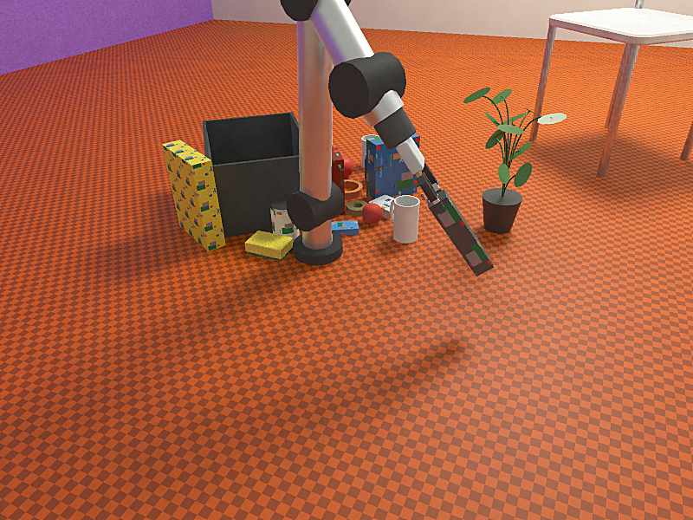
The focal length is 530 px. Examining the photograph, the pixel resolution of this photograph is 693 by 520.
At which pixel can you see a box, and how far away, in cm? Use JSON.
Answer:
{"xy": [346, 227], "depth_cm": 152.7}

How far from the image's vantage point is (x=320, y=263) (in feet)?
4.575

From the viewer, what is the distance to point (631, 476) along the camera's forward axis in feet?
2.829

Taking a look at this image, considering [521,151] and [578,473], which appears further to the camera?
[521,151]

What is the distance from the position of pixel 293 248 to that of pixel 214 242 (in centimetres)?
22.7

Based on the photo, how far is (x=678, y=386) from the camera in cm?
102.1

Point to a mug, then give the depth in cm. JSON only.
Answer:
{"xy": [404, 218], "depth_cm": 144.5}

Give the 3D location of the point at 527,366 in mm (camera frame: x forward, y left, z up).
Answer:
(1075, -370, -216)

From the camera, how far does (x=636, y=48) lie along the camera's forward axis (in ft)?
5.230

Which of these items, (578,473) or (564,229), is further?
(564,229)

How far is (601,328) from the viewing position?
116.9cm

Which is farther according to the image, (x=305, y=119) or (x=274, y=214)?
(x=274, y=214)

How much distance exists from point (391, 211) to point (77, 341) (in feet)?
2.854

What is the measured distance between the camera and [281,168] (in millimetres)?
1467

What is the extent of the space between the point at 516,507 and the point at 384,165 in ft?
3.526

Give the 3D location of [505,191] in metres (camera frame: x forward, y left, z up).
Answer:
(1.525, -0.459, 0.199)

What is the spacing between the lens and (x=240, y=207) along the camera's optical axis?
1498mm

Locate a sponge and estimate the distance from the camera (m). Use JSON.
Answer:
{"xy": [268, 245], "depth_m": 1.421}

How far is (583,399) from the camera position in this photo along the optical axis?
100.0cm

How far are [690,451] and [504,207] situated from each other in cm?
74.5
